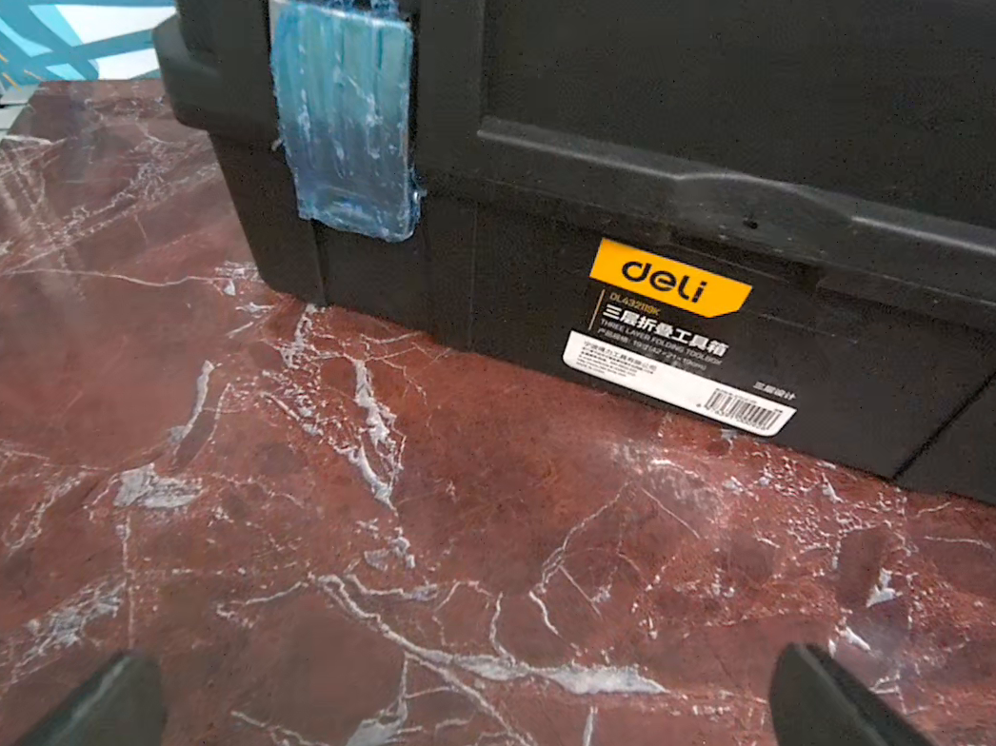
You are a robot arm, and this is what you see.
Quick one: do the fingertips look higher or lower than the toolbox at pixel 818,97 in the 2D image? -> In the 2D image, the fingertips appear lower than the toolbox at pixel 818,97.
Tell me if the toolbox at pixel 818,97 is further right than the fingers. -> Yes.
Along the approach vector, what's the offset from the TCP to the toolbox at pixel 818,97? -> 0.103 metres or so.
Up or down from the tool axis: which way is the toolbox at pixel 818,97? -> Move up.
